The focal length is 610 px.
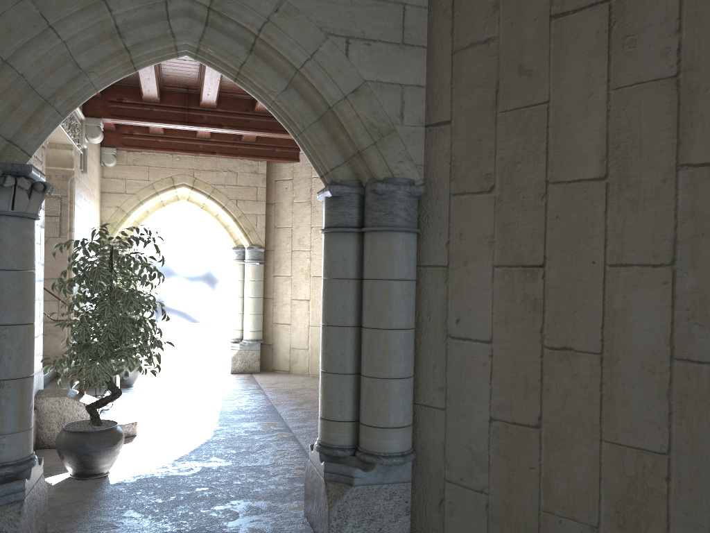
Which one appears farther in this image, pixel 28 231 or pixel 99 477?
pixel 99 477

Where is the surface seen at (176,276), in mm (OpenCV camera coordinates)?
(-2908, -302, 10004)

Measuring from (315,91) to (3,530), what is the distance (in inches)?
89.8

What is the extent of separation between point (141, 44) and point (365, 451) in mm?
2114

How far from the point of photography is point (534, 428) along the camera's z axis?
2584 mm

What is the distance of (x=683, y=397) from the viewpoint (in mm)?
2167

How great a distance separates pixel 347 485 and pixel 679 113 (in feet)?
6.74

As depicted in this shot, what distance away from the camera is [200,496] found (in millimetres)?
3598

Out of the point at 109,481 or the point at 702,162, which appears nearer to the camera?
the point at 702,162

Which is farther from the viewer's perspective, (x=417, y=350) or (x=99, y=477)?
(x=99, y=477)

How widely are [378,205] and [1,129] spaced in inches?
64.8

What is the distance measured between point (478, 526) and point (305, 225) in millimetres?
6141

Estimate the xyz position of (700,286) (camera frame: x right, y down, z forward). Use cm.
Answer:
(120, -3, 213)

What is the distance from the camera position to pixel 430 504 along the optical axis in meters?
2.98

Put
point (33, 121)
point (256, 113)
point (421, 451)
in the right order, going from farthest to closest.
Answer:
point (256, 113), point (421, 451), point (33, 121)

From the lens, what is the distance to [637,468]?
2.28 metres

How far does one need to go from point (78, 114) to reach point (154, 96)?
764mm

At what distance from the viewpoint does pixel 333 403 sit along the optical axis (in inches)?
118

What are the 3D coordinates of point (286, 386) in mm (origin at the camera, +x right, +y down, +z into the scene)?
(-839, 1115, 7473)

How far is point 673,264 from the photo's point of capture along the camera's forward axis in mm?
2195

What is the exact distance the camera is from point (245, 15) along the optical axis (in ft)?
8.81

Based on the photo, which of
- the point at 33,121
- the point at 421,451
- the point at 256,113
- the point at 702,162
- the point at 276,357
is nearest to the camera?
the point at 702,162

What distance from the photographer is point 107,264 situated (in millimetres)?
3763
